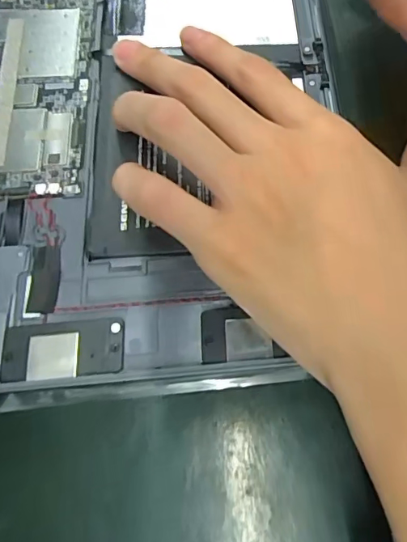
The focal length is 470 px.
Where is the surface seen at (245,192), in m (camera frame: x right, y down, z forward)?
(0.014, -0.027, 0.155)

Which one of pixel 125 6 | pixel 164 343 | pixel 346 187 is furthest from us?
pixel 125 6

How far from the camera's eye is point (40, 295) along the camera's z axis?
18.5cm

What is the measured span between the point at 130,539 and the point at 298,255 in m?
0.118

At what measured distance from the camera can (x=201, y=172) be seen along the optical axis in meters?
0.157

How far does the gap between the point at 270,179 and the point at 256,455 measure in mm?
104

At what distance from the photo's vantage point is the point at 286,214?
0.487 feet

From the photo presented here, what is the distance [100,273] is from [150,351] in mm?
35

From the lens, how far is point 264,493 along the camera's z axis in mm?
187

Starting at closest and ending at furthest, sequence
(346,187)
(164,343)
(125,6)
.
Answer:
(346,187)
(164,343)
(125,6)

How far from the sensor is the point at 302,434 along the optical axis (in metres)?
0.191

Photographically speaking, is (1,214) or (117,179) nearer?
(117,179)

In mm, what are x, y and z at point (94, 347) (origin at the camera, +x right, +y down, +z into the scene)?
(-36, 24, 178)

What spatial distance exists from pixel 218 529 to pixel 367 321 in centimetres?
9.8

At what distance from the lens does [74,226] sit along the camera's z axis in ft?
0.625

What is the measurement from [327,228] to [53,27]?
0.529 feet

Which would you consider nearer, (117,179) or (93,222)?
(117,179)

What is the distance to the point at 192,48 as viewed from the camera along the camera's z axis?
0.195m

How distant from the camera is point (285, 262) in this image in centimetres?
14.7

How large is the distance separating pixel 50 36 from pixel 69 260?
0.106 metres

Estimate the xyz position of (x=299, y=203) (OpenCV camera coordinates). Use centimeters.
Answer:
(3.2, -2.3, 14.8)

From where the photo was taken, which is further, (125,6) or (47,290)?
(125,6)

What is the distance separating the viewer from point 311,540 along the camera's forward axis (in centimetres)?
18.0
